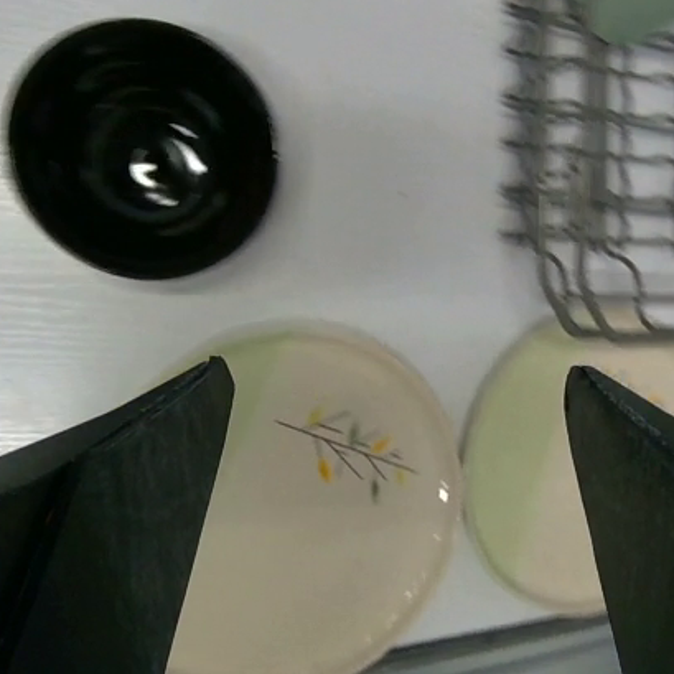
Is the dark cup narrow enough to fit between the fingers when they open to 0.062 meters? Answer yes or no. no
Determine whether the dark cup must move left or right to become horizontally centred in the image. right
